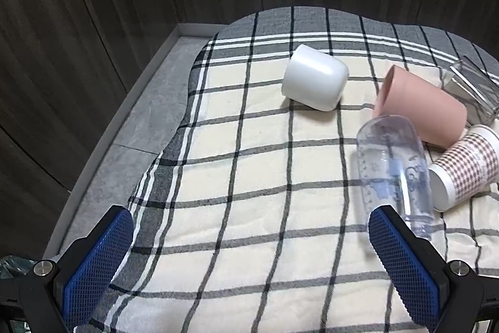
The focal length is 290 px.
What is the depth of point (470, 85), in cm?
29.6
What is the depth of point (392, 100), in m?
0.28
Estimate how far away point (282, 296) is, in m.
0.22
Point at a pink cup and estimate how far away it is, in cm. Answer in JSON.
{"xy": [436, 114], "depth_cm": 26.5}
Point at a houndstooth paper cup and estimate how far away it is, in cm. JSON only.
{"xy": [475, 163], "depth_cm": 22.2}
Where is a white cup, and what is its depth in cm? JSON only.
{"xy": [314, 81], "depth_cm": 30.7}
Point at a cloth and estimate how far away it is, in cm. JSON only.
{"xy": [252, 296], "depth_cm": 22.2}
